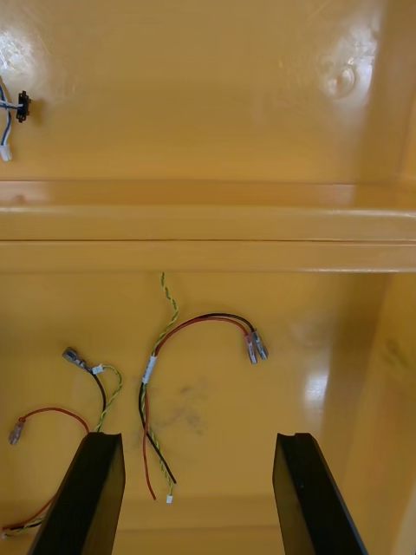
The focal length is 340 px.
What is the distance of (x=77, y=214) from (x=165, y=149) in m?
0.075

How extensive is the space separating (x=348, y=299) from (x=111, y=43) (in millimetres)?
208

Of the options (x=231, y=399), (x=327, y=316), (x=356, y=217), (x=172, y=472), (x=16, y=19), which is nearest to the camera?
(x=356, y=217)

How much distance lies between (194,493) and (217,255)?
0.242 meters

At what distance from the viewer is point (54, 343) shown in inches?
9.17

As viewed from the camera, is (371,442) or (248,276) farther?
(371,442)

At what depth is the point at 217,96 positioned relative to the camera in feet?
0.607

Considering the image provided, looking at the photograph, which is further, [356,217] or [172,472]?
[172,472]

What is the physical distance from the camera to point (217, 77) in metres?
0.182

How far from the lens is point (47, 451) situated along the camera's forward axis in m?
0.267

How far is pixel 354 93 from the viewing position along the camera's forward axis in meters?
0.188

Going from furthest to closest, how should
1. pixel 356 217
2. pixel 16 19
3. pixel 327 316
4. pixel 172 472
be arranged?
pixel 172 472
pixel 327 316
pixel 16 19
pixel 356 217

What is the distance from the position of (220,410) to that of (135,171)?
183mm

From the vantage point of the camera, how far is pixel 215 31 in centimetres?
17.4

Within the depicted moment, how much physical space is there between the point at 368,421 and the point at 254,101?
237mm

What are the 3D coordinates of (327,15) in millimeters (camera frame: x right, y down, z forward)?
(65, -135, 175)

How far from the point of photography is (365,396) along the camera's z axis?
0.259 m

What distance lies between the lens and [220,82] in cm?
18.3

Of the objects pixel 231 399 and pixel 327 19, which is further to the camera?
pixel 231 399

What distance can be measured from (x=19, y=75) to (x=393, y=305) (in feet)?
0.852

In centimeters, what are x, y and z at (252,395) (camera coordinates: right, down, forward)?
(3.9, 8.8, 25.7)

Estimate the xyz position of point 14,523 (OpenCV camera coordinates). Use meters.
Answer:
(-0.162, 0.214, 0.295)

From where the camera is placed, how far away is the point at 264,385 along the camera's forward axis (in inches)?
10.01
